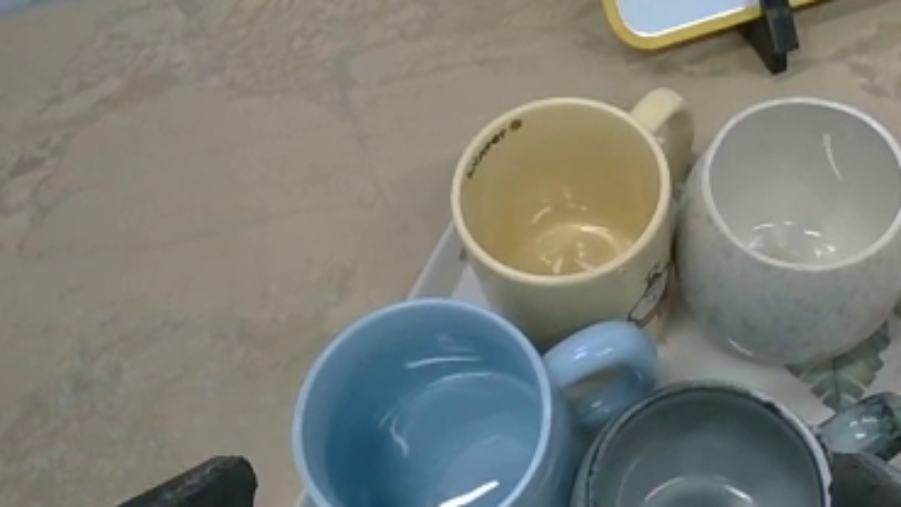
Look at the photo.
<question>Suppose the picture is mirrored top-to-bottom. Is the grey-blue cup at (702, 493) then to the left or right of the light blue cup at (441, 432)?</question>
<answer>Right</answer>
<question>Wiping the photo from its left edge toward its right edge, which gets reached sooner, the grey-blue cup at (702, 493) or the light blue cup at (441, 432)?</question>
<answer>The light blue cup</answer>
